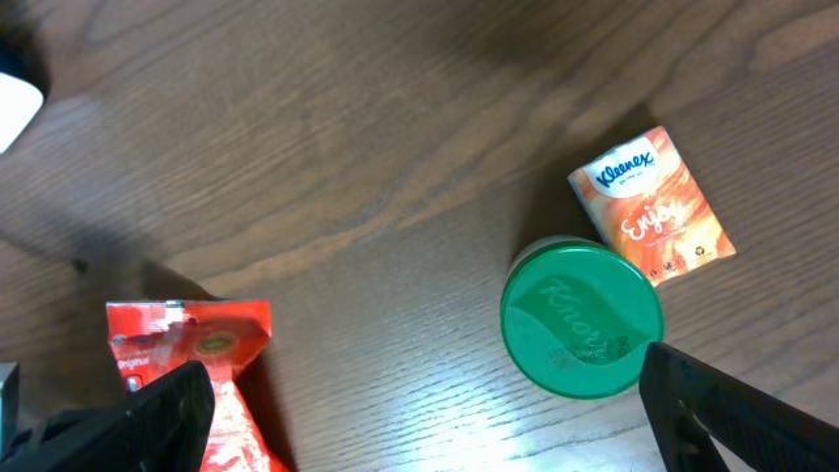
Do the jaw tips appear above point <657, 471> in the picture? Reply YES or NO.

YES

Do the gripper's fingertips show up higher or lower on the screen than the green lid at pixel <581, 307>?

lower

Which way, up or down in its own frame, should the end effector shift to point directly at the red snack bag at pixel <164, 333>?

down

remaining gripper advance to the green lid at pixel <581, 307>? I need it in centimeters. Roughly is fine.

7

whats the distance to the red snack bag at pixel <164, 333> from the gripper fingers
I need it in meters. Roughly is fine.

0.28

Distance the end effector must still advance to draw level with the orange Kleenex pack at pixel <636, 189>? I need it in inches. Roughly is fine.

5

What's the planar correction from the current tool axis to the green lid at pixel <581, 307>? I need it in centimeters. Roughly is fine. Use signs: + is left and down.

(-7, 3)

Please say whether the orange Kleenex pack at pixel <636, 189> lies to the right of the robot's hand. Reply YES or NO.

YES

